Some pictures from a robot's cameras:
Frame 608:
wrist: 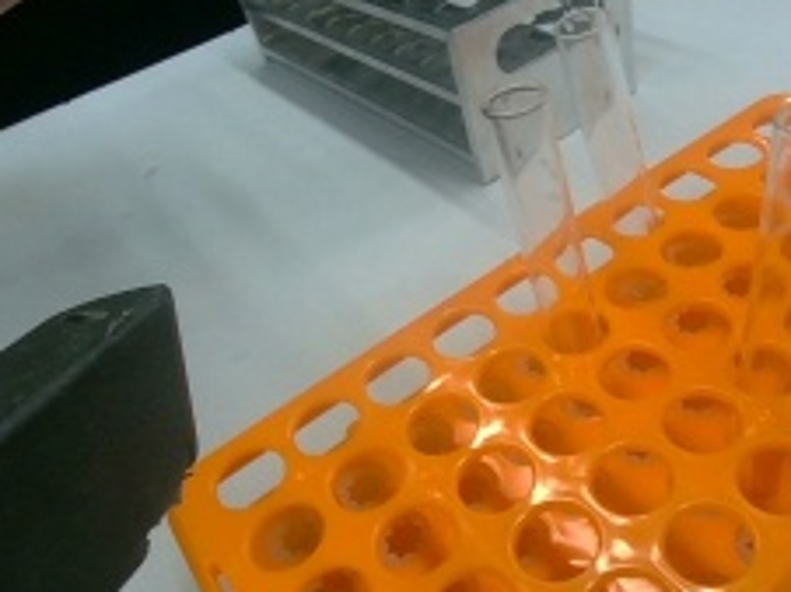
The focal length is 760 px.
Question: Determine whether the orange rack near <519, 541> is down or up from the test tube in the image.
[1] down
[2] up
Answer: [1]

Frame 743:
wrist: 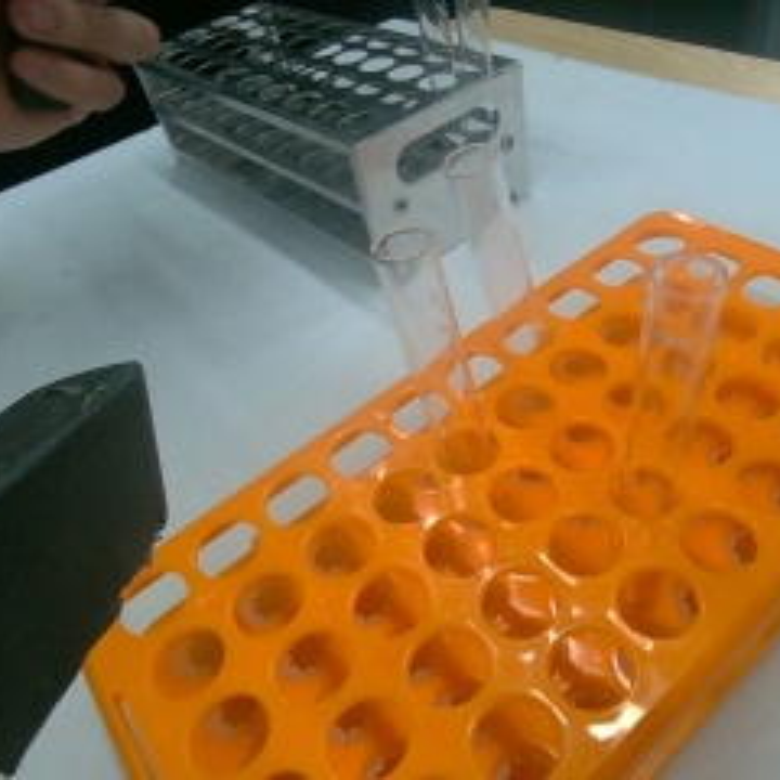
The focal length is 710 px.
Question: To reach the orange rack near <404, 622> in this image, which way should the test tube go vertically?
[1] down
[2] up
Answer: [1]

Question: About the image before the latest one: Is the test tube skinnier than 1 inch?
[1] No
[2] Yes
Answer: [2]

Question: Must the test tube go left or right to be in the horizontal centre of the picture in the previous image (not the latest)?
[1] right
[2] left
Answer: [2]

